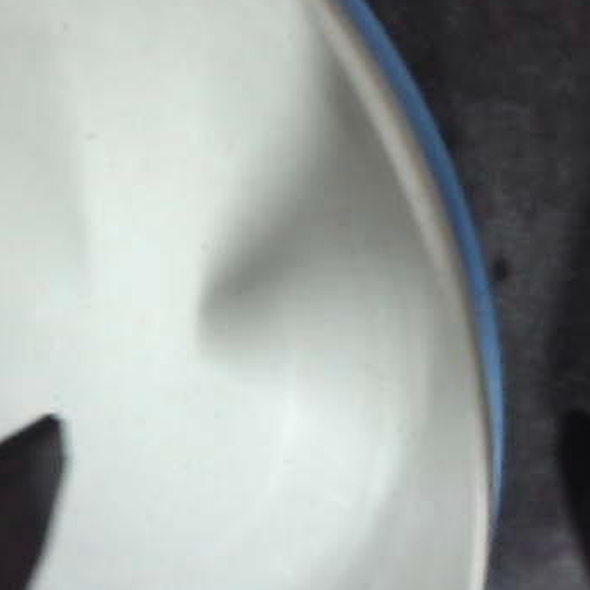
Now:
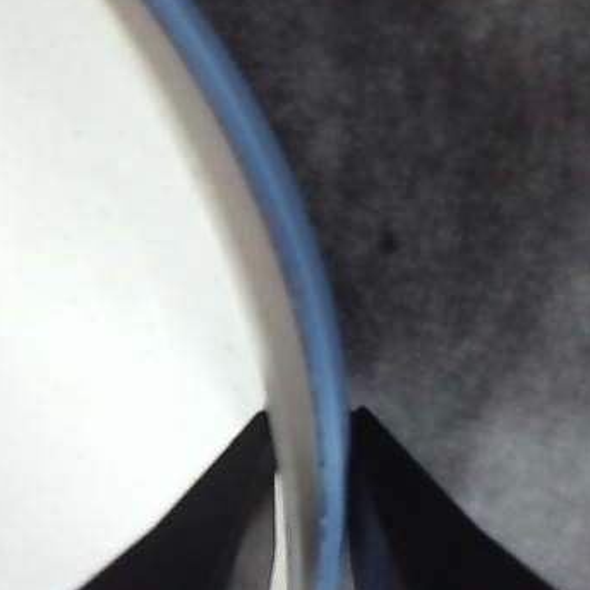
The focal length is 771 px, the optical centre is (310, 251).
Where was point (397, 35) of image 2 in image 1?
[532, 75]
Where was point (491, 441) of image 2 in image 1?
hidden
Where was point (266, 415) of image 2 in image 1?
moved
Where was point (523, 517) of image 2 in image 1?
out of view
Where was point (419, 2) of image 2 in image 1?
[558, 46]
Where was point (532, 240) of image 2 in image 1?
out of view
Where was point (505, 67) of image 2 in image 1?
out of view
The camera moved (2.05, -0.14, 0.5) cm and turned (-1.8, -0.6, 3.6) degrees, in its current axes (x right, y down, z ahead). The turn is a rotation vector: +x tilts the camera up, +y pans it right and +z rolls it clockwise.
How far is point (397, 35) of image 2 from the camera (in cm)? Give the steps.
Match in image 1: (532, 75)
Lens distortion: small
With the camera's turn undone = (532, 75) rotated by (1.8, 0.6, -3.6) degrees = (530, 35)
Disparity in x = 530 - 397 = 133 px
Pixels from centre = 530 - 310 = 220 px
Depth = (focal length * move right - pixels from centre * move ahead) / disparity = (771 * 2.05 - 220 * 0.5) / 133 = (1580.55 - 110) / 133 = 1470.55 / 133 = 11.1 cm
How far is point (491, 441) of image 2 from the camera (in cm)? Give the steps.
Match in image 1: hidden, so can't triangulate
Estimated depth ≈ 12.8 cm
